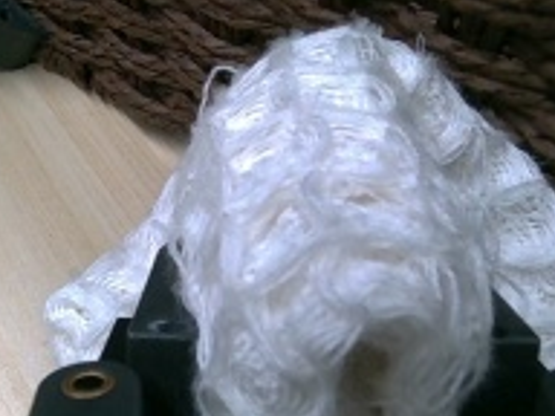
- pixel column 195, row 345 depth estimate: 0.07 metres
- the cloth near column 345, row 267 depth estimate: 0.07 metres
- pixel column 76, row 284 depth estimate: 0.11 metres
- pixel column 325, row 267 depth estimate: 0.07 metres
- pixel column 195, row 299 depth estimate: 0.08 metres
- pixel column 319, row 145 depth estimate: 0.08 metres
